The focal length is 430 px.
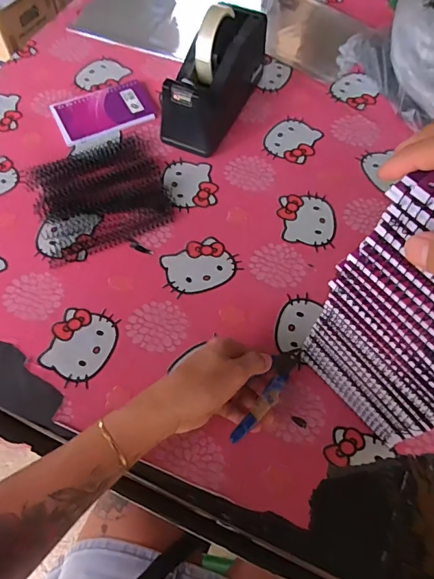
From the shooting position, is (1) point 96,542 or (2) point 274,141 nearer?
(1) point 96,542

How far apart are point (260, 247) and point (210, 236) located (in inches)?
2.54

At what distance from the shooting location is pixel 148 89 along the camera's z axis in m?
0.687

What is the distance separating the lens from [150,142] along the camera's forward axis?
25.02 inches

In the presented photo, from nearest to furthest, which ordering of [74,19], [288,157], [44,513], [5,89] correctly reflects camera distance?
[44,513]
[288,157]
[5,89]
[74,19]

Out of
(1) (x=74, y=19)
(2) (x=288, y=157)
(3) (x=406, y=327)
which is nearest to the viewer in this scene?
(3) (x=406, y=327)

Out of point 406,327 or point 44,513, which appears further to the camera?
point 44,513

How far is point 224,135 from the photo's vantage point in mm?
635

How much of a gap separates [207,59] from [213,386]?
0.436 metres

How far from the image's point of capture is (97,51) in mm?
750

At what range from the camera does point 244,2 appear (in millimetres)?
753

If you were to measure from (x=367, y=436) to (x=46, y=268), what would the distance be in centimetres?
40.8

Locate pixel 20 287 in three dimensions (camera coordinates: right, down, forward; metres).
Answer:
(-0.227, 0.000, 0.515)

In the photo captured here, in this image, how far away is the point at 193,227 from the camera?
0.559 m

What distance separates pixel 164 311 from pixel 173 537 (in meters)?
0.292

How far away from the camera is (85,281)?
51.9 cm

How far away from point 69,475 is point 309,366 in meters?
0.257

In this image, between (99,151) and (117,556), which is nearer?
(117,556)

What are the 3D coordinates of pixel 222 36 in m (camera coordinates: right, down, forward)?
(0.008, -0.335, 0.606)

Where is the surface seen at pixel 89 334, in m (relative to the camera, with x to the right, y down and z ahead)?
(-0.140, 0.051, 0.483)

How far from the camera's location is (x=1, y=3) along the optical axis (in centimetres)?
181.5

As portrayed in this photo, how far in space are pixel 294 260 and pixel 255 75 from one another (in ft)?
1.066

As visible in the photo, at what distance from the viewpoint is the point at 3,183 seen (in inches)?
23.65
